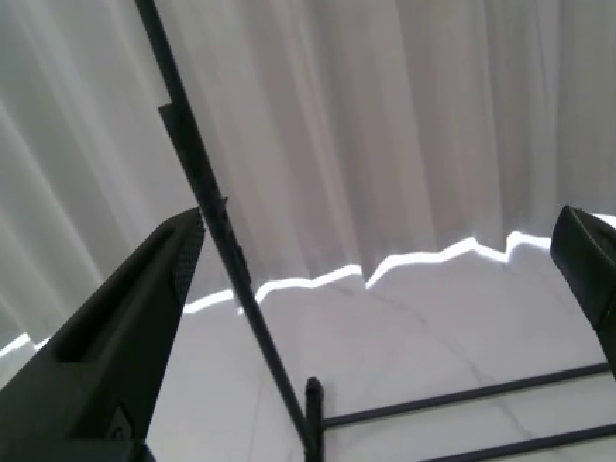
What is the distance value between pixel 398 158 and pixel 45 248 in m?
1.136

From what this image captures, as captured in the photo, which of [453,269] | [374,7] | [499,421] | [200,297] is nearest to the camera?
[499,421]

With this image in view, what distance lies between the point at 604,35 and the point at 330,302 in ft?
3.499

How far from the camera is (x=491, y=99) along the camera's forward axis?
1.233 metres

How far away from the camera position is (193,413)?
3.849ft

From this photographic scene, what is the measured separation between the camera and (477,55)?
1198 millimetres

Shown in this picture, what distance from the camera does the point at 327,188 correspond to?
140.0 cm

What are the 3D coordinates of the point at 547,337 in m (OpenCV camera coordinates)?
(0.580, 0.257, 1.061)

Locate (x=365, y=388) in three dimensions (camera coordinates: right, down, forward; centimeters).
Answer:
(14.1, 37.8, 109.0)

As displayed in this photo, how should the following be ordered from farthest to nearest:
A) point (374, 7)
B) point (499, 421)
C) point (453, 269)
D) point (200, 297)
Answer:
point (200, 297) > point (453, 269) > point (374, 7) > point (499, 421)

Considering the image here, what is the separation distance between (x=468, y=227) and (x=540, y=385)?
61.8cm

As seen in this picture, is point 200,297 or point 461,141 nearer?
point 461,141

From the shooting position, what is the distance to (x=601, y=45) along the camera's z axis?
1.176 meters

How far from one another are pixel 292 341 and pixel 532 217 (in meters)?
0.835

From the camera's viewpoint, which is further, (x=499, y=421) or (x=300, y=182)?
(x=300, y=182)

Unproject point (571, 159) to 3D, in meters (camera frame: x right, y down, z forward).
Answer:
(0.801, -0.216, 1.328)

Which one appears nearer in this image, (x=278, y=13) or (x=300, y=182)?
(x=278, y=13)

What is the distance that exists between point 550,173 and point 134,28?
1.206 metres

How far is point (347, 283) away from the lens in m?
1.472

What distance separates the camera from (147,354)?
6.39 inches

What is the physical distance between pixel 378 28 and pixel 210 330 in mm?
1004

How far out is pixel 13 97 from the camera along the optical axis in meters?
1.275

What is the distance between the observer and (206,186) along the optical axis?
0.620 metres
